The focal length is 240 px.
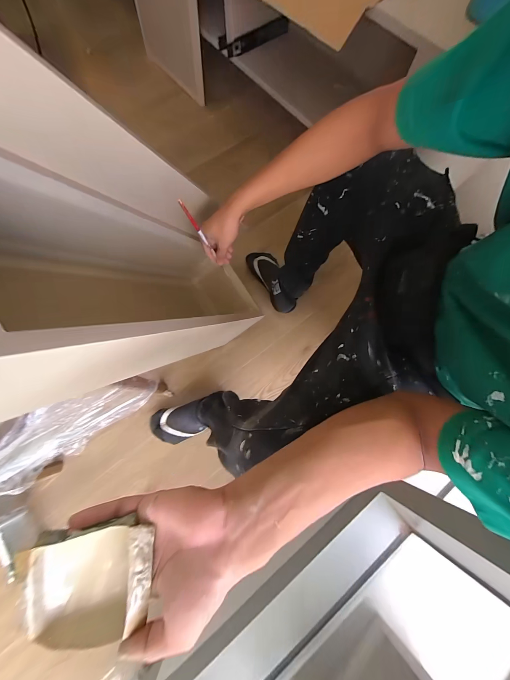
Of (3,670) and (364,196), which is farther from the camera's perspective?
(3,670)

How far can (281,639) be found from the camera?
587mm

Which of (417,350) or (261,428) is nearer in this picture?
(261,428)

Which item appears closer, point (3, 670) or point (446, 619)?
point (3, 670)

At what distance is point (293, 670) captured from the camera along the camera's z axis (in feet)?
1.68

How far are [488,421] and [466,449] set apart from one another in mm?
33

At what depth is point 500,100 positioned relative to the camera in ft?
0.71

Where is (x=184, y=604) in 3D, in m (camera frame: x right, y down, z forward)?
(-0.051, 0.190, 0.176)

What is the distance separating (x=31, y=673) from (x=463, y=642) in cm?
126.1

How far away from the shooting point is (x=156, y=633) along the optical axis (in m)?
0.20

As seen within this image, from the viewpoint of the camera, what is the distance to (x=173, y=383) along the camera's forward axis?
801 millimetres

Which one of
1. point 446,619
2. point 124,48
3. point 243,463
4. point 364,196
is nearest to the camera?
point 243,463

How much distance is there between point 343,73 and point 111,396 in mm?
1384

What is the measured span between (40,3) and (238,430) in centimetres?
209.6

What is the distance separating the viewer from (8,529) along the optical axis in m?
0.65

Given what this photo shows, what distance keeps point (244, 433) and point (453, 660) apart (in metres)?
1.08

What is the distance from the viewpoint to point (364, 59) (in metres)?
0.88

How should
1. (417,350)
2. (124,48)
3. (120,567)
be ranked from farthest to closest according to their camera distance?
(124,48), (417,350), (120,567)

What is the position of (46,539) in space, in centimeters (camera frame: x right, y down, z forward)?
(-17.2, 16.4, 20.1)

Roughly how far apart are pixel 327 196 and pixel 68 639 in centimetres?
77.7

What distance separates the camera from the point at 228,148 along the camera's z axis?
1100mm

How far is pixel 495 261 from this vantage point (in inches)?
10.14

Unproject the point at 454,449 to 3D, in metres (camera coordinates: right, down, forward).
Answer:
(0.195, 0.107, 0.239)
